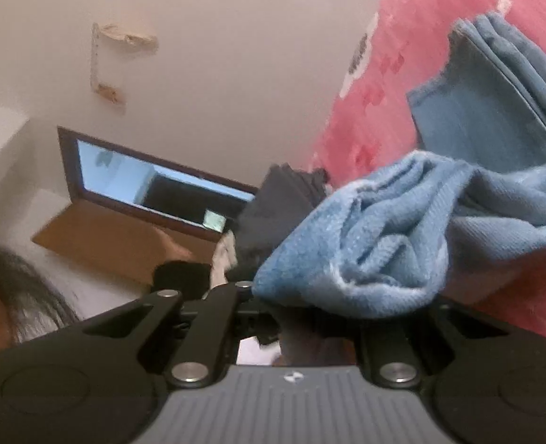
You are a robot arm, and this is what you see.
Checking: how far is the surface at (228,354) from my camera right now?
(A) 0.07 m
(B) 0.11 m
(C) 0.18 m
Answer: A
How much greater is the camera distance to the surface at (75,119) than to the surface at (443,85)?
(A) 1.69 m
(B) 3.14 m
Answer: A
How far is the surface at (56,187) from me, looking through this camera?
(A) 1.31 m
(B) 9.41 m
(C) 4.87 m
(D) 2.52 m
Answer: D
